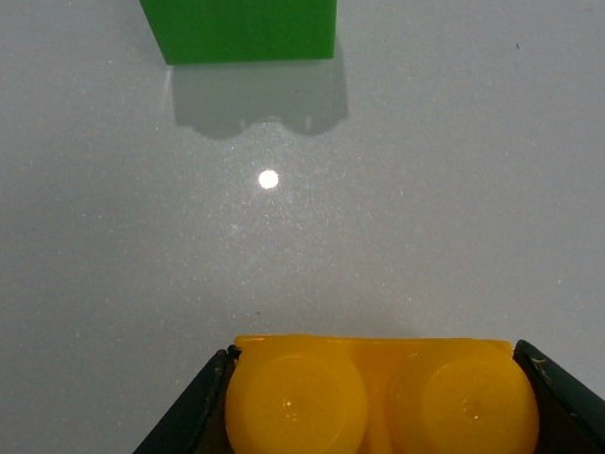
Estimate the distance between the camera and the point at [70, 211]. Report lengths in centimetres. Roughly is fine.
17 cm
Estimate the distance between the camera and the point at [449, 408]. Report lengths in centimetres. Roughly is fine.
8 cm
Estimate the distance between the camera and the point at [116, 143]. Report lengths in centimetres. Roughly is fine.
18 cm
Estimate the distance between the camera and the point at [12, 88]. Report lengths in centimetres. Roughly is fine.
19 cm
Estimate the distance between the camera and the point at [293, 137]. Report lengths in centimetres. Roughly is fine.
18 cm
